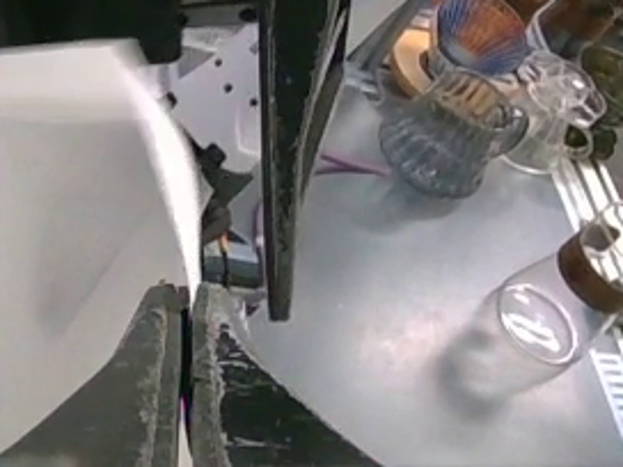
Check whether pixel (431, 358) lies at a greater depth than pixel (447, 56).
(A) No
(B) Yes
A
Check whether pixel (534, 49) lies at a greater depth than pixel (223, 461).
(A) Yes
(B) No
A
Check whether pixel (72, 305) lies at a greater depth than pixel (248, 280).
(A) Yes
(B) No
B
Distance of pixel (335, 14) from the lens?
(A) 9.7 cm
(B) 2.4 cm
(C) 19.4 cm
(D) 4.8 cm
C
